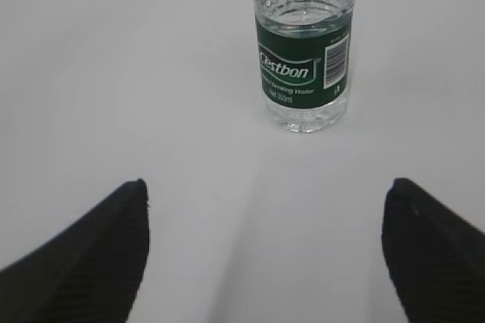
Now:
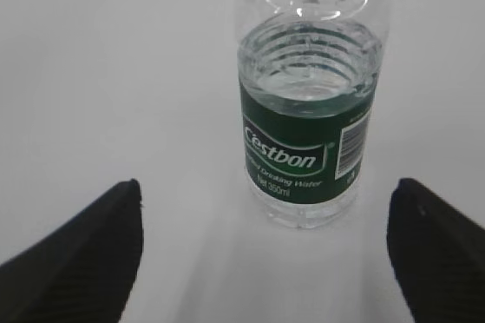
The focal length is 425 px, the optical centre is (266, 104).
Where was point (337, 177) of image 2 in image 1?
[325, 87]
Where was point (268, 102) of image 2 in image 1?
[274, 29]
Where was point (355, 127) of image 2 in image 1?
[336, 47]
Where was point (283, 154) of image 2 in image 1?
[285, 68]
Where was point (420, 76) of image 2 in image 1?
[406, 29]
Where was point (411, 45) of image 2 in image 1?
[402, 5]
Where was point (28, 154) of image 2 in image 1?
[101, 88]
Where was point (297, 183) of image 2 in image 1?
[296, 91]
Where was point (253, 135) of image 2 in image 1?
[265, 57]
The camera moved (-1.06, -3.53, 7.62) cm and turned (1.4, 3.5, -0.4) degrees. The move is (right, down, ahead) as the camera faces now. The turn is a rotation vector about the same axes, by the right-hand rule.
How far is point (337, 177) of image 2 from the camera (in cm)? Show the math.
Match in image 1: (325, 87)
Lens distortion: small
Corrected for the turn = (325, 87) rotated by (-1.4, -3.5, 0.4) degrees = (299, 98)
Shift in y = 98 - 177 = -79 px
Pixels from centre = 98 - 104 = -6 px
Depth = (focal length * move down - pixels from centre * move ahead) / shift = (425 * (-3.53) - (-6) * 7.62) / (-79) = (-1500.25 - (-45.72)) / (-79) = -1454.53 / (-79) = 18.4 cm
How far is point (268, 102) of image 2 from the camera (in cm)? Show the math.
Match in image 1: (274, 29)
Lens distortion: small
Corrected for the turn = (274, 29) rotated by (-1.4, -3.5, 0.4) degrees = (249, 40)
Shift in y = 40 - 102 = -62 px
Pixels from centre = 40 - 104 = -64 px
Depth = (focal length * move down - pixels from centre * move ahead) / shift = (425 * (-3.53) - (-64) * 7.62) / (-62) = (-1500.25 - (-487.68)) / (-62) = -1012.57 / (-62) = 16.3 cm
